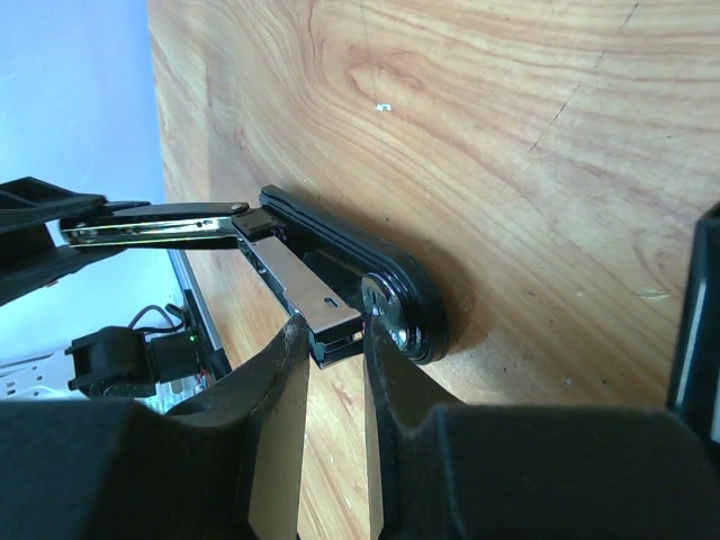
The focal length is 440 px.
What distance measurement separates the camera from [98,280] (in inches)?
31.85

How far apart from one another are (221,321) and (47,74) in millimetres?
430

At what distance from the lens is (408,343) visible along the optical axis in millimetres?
146

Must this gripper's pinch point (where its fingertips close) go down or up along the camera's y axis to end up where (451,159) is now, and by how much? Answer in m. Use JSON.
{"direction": "up", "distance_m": 0.052}

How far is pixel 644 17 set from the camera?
0.08 meters

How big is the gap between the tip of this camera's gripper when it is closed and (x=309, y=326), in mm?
10

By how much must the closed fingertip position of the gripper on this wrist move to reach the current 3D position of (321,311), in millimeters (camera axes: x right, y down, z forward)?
(-6, -4, 8)

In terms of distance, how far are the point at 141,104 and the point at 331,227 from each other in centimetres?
61.2

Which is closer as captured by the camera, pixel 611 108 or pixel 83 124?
pixel 611 108

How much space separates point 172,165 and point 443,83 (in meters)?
0.57

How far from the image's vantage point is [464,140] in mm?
127

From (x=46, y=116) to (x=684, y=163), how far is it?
0.76 m

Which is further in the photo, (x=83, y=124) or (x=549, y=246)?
(x=83, y=124)

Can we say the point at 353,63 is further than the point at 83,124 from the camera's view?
No

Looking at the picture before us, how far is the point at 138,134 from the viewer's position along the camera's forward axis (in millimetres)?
687

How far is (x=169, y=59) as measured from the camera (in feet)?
1.65

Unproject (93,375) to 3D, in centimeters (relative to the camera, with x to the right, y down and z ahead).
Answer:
(-30.5, 12.6, 50.3)

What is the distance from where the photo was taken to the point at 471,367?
14.1 cm

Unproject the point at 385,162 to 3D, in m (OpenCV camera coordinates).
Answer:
(0.011, -0.039, 0.164)

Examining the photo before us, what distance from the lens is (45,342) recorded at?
824mm

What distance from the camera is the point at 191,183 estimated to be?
510mm

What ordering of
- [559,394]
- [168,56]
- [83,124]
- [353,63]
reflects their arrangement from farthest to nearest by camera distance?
1. [83,124]
2. [168,56]
3. [353,63]
4. [559,394]

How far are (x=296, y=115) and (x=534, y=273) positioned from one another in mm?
158

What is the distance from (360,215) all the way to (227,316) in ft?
1.03

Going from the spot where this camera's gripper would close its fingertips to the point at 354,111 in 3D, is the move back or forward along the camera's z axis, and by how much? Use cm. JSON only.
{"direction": "forward", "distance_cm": 2.7}

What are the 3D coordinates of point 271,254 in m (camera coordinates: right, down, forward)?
(-0.039, -0.006, 0.203)

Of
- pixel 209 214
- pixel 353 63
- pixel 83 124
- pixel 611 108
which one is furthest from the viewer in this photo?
pixel 83 124
